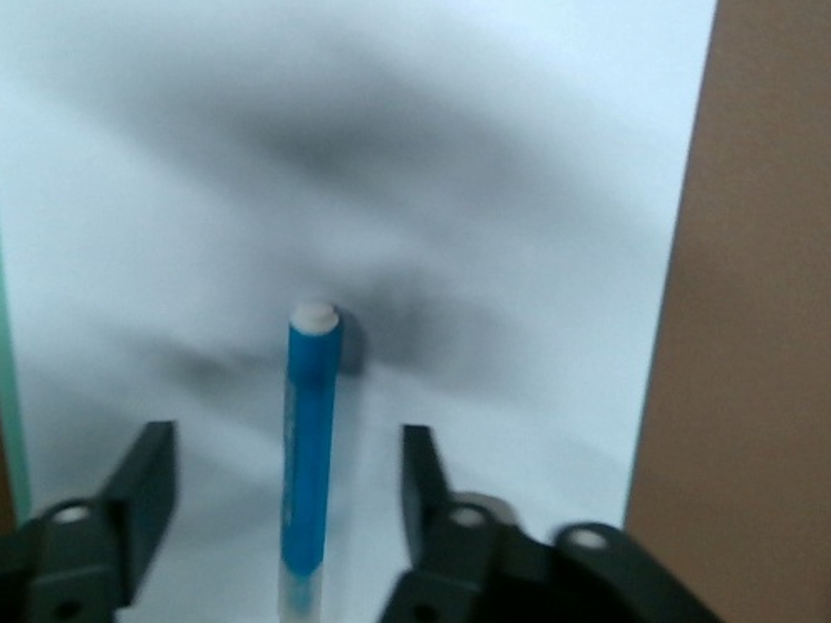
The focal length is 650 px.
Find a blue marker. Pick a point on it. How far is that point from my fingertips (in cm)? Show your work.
Where the fingertips would meet: at (291, 459), depth ≈ 16.4 cm
Blue marker: at (314, 322), depth ≈ 20.4 cm
Forward = object depth − fingertip depth = 20.4 − 16.4 = 4.0 cm
Right of the fingertips ≈ 0.5 cm
Down from the fingertips ≈ -2.9 cm
Distance = √(forward² + right² + down²) = √(4.0² + 0.5² + (-2.9)²) = 5.0 cm
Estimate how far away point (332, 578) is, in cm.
24.0
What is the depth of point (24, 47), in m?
0.191
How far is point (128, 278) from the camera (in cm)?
21.0
